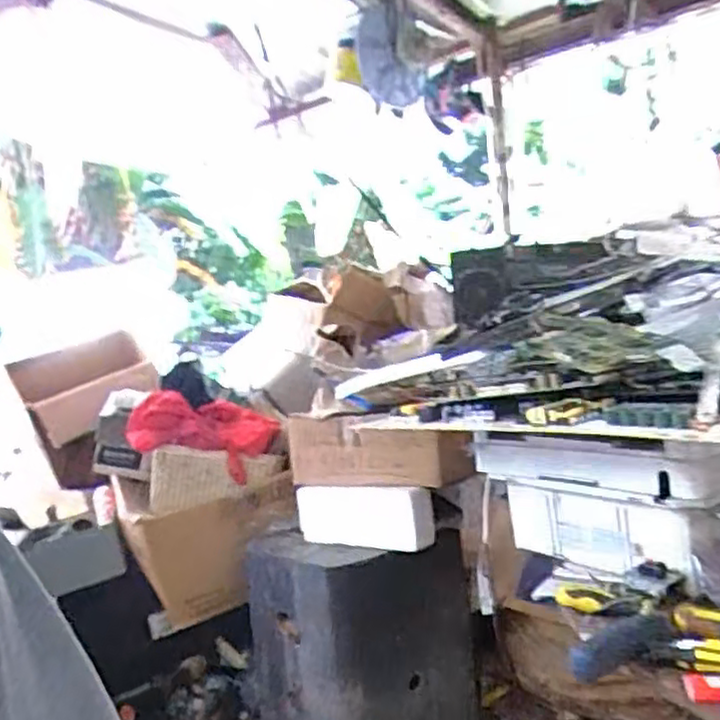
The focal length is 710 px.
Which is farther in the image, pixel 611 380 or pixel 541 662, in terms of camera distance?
pixel 541 662

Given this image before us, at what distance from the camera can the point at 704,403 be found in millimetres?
588

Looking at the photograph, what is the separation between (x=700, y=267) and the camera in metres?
0.855

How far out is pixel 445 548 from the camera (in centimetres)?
122.8

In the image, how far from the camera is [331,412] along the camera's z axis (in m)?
1.251

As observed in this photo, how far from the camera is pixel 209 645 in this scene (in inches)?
60.19

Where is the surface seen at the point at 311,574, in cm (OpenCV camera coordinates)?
(-7.9, 34.9, 115.7)

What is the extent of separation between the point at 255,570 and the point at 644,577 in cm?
77.6

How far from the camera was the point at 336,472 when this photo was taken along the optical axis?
4.094 ft

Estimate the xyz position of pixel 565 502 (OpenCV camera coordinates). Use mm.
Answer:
(222, 154, 770)

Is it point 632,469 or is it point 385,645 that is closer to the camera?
point 632,469

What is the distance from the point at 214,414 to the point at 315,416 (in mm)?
268

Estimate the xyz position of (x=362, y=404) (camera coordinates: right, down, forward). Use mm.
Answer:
(4, 74, 1191)

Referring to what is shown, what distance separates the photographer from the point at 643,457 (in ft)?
2.193

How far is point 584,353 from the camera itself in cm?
67.1

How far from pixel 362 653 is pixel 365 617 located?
57 mm

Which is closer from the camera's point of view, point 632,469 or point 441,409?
point 632,469

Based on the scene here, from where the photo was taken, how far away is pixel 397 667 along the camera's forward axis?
3.802 feet

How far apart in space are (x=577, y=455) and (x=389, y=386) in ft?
1.120

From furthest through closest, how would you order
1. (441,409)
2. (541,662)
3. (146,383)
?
1. (146,383)
2. (541,662)
3. (441,409)

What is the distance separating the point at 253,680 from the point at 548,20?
2126 millimetres

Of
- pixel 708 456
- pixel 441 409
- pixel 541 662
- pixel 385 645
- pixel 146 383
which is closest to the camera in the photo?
pixel 708 456

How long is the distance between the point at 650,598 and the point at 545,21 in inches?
85.24
